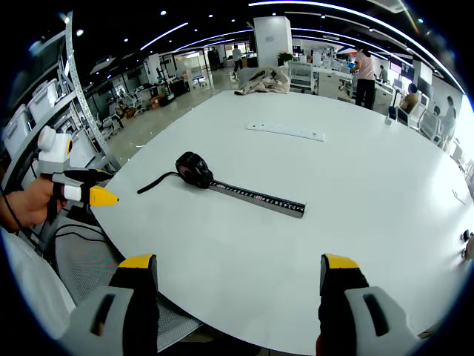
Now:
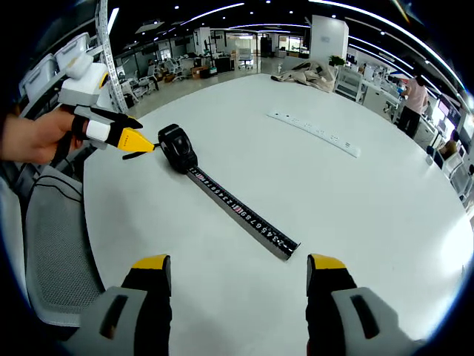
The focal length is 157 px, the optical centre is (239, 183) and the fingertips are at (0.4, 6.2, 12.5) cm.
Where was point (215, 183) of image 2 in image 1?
[234, 187]
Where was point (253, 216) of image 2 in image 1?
[270, 198]
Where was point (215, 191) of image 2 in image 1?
[237, 192]
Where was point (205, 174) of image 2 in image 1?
[224, 183]
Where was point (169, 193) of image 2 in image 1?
[198, 206]
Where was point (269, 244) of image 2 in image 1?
[287, 210]
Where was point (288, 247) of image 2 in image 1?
[299, 208]
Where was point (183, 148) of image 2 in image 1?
[203, 169]
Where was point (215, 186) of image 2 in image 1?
[235, 189]
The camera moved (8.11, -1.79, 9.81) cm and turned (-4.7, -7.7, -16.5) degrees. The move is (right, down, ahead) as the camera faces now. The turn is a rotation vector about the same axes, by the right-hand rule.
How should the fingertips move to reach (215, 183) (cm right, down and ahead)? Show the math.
Same point in image 1: (234, 187)
Lens distortion: small
Without the rotation = (234, 187) rotated by (4.7, 7.7, 16.5) degrees = (256, 176)
Shift in x = 256 - 215 = 41 px
Pixels from centre = 256 - 239 = 17 px
Depth = (focal length × move right - pixels from centre × move ahead) / shift = (157 × 8.11 - 17 × 9.81) / 41 = (1273.27 - 166.77) / 41 = 1106.5 / 41 = 27.0 cm
Right of the camera ≈ -4.3 cm
Down from the camera ≈ 0.1 cm
From the fingertips = (right, down, depth) - fingertips = (-4.3, 0.1, 27.0) - (0.4, 6.2, 12.5) = (-4.7, -6.1, 14.5) cm
Would the fingertips close on that exact spot? no
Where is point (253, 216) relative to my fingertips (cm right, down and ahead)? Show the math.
Same point in image 1: (270, 198)
Lens distortion: small
Without the rotation = (270, 198) rotated by (4.7, 7.7, 16.5) degrees = (288, 197)
Shift in x = 288 - 253 = 35 px
Pixels from centre = 288 - 239 = 49 px
Depth = (focal length × move right - pixels from centre × move ahead) / shift = (157 × 8.11 - 49 × 9.81) / 35 = (1273.27 - 480.69) / 35 = 792.58 / 35 = 22.6 cm
Right of the camera ≈ 2.0 cm
Down from the camera ≈ 4.9 cm
From the fingertips = (right, down, depth) - fingertips = (2.0, 4.9, 22.6) - (0.4, 6.2, 12.5) = (1.6, -1.3, 10.1) cm
Would the fingertips close on that exact spot? no
